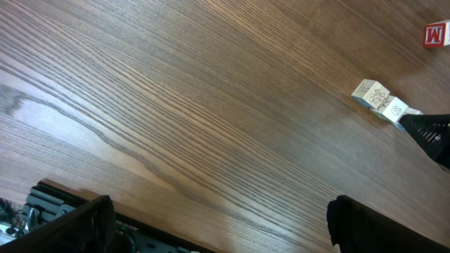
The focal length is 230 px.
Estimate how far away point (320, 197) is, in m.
0.405
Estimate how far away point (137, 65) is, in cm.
31.5
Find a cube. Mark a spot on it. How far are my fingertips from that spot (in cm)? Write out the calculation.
Where the fingertips would meet: pixel (222, 207), depth ≈ 9.5 cm
Cube: pixel (370, 93), depth ≈ 32.2 cm
Ahead = object depth − fingertip depth = 32.2 − 9.5 = 22.7 cm
Right of the fingertips ≈ 20.8 cm
Down from the fingertips ≈ -8.1 cm
Total distance = √(ahead² + right² + down²) = √(22.7² + 20.8² + (-8.1)²) = 31.8 cm
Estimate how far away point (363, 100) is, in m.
0.334
